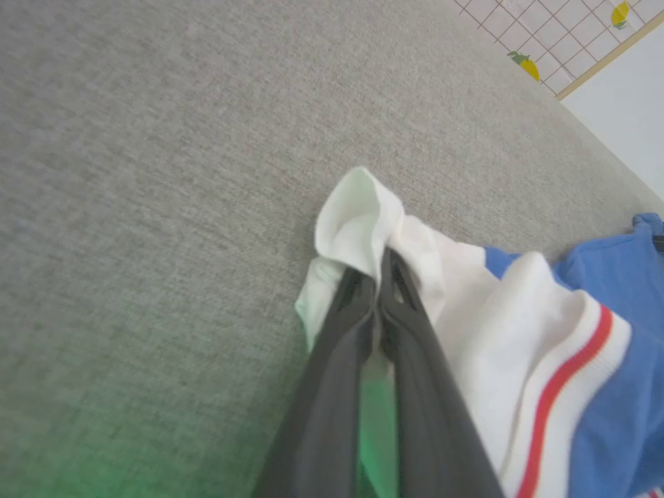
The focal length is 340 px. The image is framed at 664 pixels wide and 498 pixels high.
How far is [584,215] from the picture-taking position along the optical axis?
18.6 cm

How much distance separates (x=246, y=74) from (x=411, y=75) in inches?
3.34

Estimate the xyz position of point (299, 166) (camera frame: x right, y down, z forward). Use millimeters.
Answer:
(-10, -26, 107)

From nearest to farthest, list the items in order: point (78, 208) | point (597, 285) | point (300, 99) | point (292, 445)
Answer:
1. point (292, 445)
2. point (78, 208)
3. point (300, 99)
4. point (597, 285)

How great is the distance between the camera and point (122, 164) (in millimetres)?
86

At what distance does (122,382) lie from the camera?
7.2cm

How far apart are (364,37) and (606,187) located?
210 millimetres

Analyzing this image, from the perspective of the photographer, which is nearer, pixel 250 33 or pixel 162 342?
pixel 162 342

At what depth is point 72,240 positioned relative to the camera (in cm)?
7.6

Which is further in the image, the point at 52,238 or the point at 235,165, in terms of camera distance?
the point at 235,165

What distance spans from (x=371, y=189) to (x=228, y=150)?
4.2 cm

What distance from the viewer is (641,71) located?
2.517 feet

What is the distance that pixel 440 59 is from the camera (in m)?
0.18

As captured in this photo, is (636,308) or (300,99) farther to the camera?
(636,308)

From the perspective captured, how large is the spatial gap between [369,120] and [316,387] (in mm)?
102

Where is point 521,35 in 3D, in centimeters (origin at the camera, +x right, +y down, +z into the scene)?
(40.0, -45.5, 65.7)

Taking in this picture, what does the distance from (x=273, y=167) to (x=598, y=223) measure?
204 mm

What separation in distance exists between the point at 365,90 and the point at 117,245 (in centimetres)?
10.6

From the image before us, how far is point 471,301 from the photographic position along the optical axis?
10.2 centimetres

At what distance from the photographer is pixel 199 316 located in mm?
82

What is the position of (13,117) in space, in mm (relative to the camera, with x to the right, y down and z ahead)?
(-73, -30, 79)

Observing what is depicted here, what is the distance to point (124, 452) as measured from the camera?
0.07 meters

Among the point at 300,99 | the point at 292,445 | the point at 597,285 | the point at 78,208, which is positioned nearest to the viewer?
the point at 292,445
